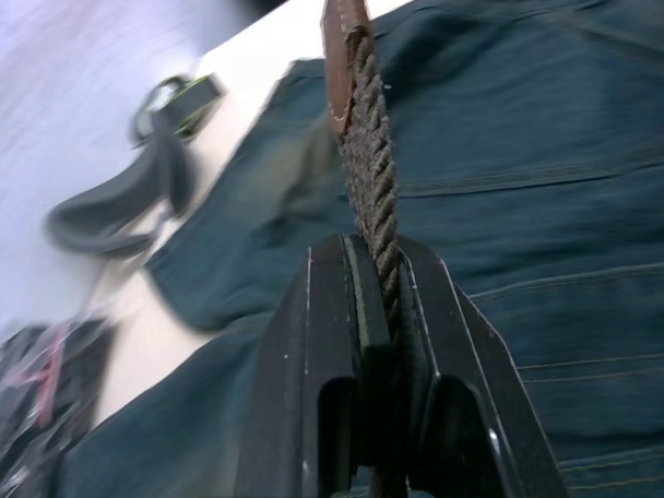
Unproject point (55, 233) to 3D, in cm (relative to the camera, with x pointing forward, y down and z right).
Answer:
(48.0, -1.8, -30.9)

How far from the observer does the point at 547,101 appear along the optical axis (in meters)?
0.254

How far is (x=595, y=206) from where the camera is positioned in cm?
19.8

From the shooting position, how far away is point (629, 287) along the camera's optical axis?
0.558 ft

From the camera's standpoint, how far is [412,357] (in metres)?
0.063

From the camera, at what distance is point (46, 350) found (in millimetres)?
406

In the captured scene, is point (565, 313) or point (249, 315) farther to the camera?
point (249, 315)

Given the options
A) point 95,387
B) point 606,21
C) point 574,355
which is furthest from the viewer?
point 95,387

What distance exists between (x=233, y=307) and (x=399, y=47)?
0.774 ft

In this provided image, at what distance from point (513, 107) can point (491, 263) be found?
116mm

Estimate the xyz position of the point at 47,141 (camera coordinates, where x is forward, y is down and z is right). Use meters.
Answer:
(0.510, -0.128, -0.339)

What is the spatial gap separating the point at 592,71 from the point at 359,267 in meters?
0.248

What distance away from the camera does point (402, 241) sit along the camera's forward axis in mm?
79

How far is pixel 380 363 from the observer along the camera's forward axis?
0.206 feet

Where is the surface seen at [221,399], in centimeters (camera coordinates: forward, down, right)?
(27.8, 9.6, -7.1)

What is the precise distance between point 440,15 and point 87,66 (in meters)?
0.483

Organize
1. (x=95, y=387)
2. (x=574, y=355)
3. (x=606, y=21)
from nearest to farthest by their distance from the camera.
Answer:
1. (x=574, y=355)
2. (x=606, y=21)
3. (x=95, y=387)

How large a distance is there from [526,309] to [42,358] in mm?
419

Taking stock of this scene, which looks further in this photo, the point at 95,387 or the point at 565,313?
the point at 95,387

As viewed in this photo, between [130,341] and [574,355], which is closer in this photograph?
[574,355]

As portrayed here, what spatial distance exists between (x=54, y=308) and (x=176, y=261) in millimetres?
160

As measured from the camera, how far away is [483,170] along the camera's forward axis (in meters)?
0.254

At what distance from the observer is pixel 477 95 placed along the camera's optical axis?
0.294 metres
